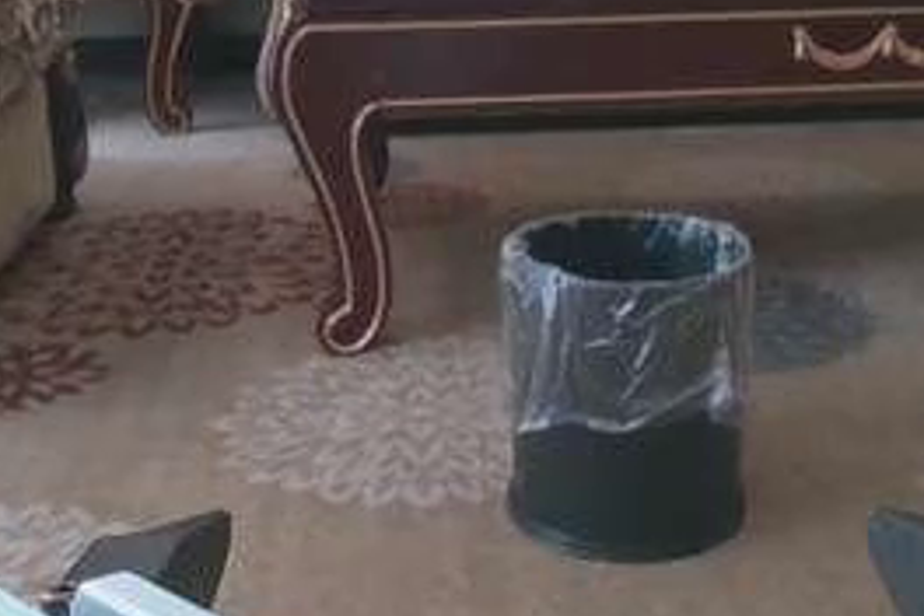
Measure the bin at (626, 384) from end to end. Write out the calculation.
True span ~ 33.5 cm
Edges: (626, 215), (626, 558)
Span in the image = 558 - 215 = 343 px
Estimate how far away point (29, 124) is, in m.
2.056
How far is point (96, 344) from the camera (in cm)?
175.4
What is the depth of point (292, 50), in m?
1.604
